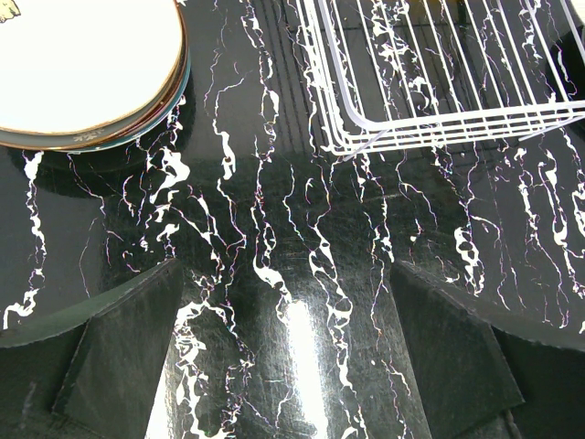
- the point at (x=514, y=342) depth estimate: 7 cm
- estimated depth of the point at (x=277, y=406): 31 cm
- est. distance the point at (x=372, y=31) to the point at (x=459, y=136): 17 cm
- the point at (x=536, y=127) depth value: 44 cm
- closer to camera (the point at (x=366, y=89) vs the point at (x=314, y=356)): the point at (x=314, y=356)
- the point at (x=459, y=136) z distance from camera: 42 cm
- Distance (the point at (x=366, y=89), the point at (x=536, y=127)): 22 cm
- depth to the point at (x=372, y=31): 43 cm
